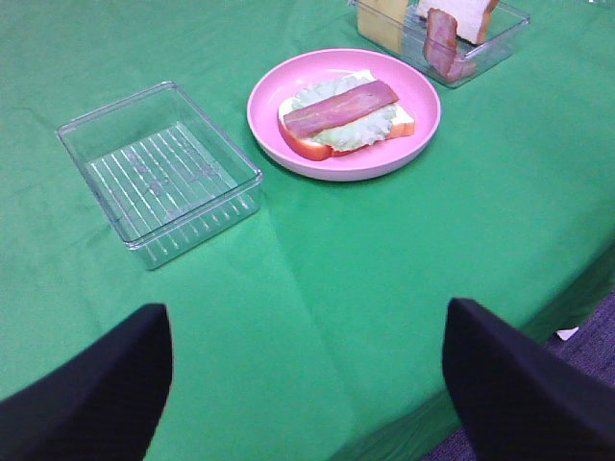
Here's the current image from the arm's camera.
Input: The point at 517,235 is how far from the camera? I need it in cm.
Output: Close to 43.9cm.
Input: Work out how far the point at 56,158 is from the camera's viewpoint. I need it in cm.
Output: Close to 52.7cm.
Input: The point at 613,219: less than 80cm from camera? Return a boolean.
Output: true
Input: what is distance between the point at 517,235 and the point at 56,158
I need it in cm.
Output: Estimated: 48.4cm.
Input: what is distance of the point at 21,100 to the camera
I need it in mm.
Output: Looks like 601mm.
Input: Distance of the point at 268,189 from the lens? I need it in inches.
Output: Its depth is about 19.1in.
